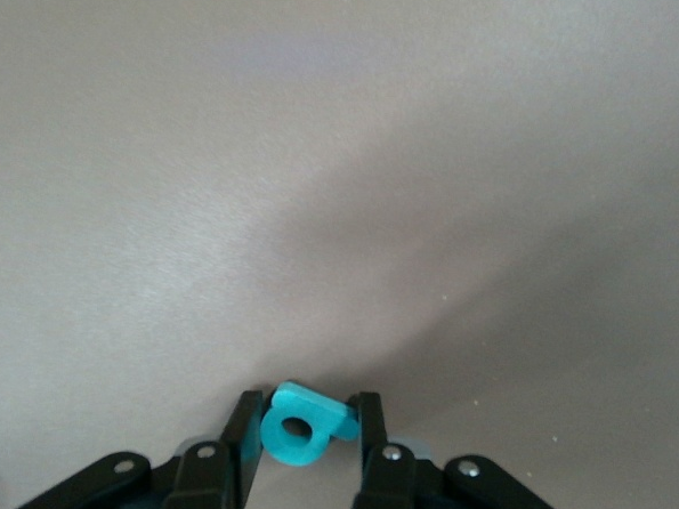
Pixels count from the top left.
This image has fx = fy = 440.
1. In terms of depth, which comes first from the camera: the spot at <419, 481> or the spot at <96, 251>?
spot at <419, 481>
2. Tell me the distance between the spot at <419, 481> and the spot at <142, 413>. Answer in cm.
10.9
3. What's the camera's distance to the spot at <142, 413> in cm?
16.5
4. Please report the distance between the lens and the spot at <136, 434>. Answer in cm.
16.5
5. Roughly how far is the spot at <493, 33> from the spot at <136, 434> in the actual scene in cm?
19.5
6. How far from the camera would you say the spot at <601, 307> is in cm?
15.6
